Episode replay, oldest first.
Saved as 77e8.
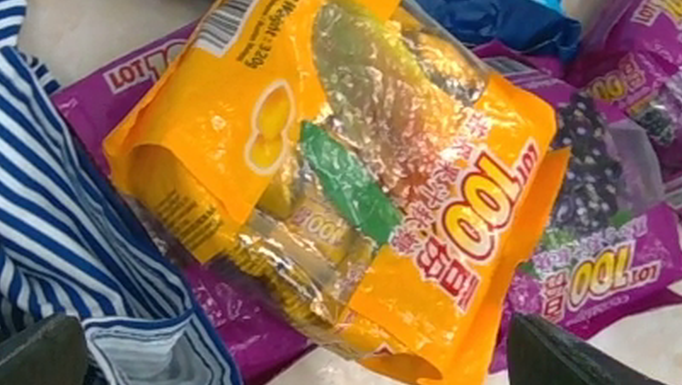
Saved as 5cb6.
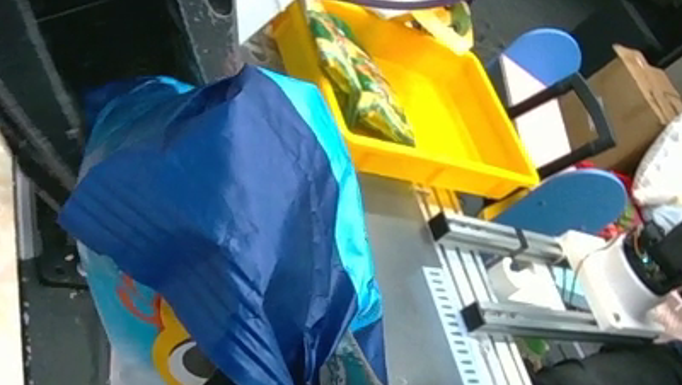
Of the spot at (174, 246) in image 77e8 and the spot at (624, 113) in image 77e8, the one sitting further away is the spot at (624, 113) in image 77e8.
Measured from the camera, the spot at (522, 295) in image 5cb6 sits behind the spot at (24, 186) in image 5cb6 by 0.373 m.
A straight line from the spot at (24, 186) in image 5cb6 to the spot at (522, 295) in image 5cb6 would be 0.626 m long.
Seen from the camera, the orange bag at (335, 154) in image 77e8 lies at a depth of 0.287 m.
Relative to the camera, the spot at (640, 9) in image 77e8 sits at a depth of 0.451 m.
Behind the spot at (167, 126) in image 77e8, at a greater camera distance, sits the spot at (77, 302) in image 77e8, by 0.049 m.
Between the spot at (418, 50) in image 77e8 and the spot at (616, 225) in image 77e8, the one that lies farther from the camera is the spot at (616, 225) in image 77e8.
